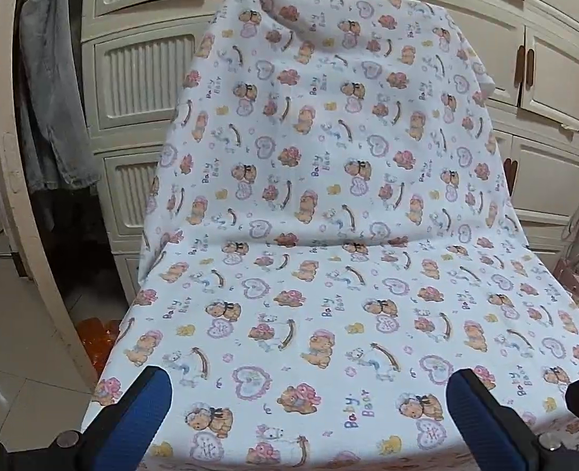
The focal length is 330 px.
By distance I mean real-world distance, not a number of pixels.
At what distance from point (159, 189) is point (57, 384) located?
2.268ft

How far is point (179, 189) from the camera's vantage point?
1.503 ft

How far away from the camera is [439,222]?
18.31 inches

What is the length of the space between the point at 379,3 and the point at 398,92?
0.181 m

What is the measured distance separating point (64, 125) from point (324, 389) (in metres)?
0.629

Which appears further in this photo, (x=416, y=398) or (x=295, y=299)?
(x=295, y=299)

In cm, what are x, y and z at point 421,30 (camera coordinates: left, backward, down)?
(-21.7, -45.0, -36.1)

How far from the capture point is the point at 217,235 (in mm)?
447

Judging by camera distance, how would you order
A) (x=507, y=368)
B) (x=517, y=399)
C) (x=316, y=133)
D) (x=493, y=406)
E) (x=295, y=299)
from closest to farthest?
(x=493, y=406) < (x=517, y=399) < (x=507, y=368) < (x=295, y=299) < (x=316, y=133)

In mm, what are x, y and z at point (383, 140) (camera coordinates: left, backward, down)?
(-135, -454, -142)

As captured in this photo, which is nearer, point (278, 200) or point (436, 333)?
point (436, 333)

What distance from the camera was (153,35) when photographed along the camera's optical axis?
49.0 centimetres

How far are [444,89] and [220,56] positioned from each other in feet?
1.170

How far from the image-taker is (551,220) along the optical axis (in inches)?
28.43

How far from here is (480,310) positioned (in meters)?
0.328

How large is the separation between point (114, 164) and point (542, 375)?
0.782 metres

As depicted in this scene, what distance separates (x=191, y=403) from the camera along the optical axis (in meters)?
0.224

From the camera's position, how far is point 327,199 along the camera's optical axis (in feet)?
1.462

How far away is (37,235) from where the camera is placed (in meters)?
0.440

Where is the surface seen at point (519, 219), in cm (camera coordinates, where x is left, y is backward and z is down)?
(-61.3, -72.0, -6.2)

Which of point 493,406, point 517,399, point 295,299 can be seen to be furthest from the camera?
point 295,299

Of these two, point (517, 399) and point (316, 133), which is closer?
point (517, 399)

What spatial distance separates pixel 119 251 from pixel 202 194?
1.205 feet
